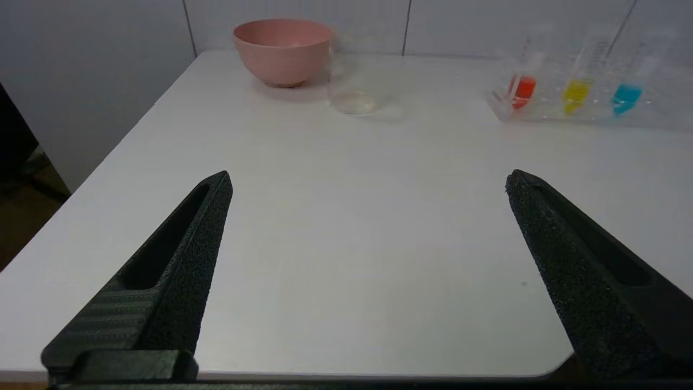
Would pixel (318, 338) be farther from the viewpoint than pixel (220, 99)? Answer yes or no.
Answer:
no
Locate a red tube and estimate the distance from the camera (cm).
Answer:
(522, 87), 47.8 cm
